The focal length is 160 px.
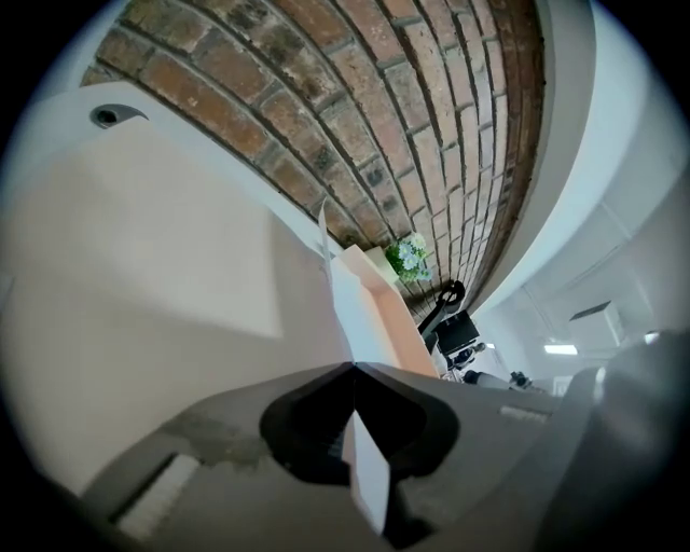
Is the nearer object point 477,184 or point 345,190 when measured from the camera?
point 345,190

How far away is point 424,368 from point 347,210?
35.4cm

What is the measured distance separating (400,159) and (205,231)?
1.038 ft

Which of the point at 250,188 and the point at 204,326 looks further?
the point at 250,188

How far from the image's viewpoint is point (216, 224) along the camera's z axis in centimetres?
11.3

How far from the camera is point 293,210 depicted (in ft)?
0.850

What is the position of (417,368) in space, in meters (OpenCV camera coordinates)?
(0.139, 0.180, 0.289)

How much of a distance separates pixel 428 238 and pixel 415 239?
206 mm

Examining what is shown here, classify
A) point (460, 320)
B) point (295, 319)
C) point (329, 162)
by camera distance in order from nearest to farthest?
point (295, 319), point (329, 162), point (460, 320)

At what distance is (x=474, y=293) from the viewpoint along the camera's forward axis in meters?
1.439

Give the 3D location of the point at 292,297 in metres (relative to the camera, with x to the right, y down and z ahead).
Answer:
(-0.055, 0.018, 0.156)

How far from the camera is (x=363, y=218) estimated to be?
348 mm

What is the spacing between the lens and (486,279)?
1.105 meters

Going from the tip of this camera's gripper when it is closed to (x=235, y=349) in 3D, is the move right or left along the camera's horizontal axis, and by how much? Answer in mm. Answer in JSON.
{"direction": "left", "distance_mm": 77}

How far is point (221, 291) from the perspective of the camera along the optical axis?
0.313ft

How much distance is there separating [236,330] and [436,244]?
1.921ft

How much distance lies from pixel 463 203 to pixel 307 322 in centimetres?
50.8

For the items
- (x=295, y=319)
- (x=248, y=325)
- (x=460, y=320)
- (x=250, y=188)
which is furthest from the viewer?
(x=460, y=320)

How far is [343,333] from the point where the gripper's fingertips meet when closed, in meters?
0.086

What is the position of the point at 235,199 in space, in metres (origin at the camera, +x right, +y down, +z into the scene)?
(-0.123, -0.086, 0.146)

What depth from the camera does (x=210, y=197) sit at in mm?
117

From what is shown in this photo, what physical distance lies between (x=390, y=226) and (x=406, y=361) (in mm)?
314

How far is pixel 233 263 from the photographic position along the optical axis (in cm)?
11.4

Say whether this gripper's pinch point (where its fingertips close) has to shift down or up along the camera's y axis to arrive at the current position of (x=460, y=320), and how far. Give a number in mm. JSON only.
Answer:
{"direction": "down", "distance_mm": 400}

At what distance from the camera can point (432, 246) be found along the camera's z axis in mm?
522

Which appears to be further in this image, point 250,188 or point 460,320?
point 460,320

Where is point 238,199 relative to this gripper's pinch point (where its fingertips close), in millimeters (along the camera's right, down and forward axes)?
(-130, -141, 41)
